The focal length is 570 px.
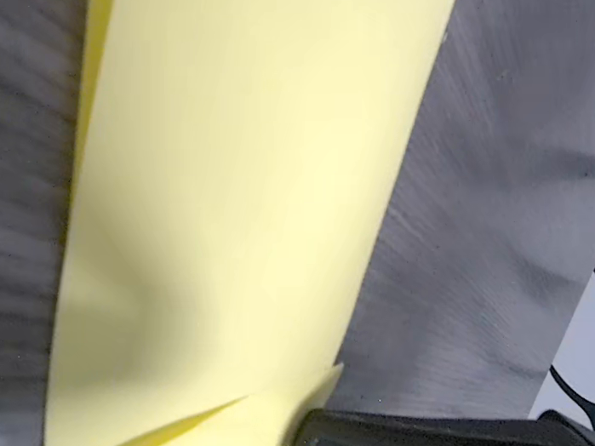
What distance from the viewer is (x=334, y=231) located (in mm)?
140

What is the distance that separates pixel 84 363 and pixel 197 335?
2.7 cm

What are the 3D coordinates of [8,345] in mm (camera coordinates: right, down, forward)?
(-41, 16, 74)

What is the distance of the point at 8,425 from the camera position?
0.255 feet

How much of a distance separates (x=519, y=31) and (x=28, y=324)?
19.0 cm

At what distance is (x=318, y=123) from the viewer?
11.7cm

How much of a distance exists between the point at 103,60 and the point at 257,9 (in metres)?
0.029

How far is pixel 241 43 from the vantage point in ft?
0.301

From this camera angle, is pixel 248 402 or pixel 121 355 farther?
pixel 248 402

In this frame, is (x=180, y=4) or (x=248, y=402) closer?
(x=180, y=4)

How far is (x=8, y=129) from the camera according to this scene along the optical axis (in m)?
0.064

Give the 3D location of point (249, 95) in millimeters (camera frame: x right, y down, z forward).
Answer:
(-9, -20, 97)

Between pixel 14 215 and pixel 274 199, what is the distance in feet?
0.182

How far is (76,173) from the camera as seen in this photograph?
0.244ft

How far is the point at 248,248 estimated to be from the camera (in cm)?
11.3

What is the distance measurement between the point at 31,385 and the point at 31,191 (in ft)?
0.096

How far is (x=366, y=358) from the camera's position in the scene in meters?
0.200

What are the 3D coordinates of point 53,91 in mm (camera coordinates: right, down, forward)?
(-31, -16, 67)

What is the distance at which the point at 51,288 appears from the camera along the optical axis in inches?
3.03

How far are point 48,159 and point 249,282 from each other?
0.182 feet
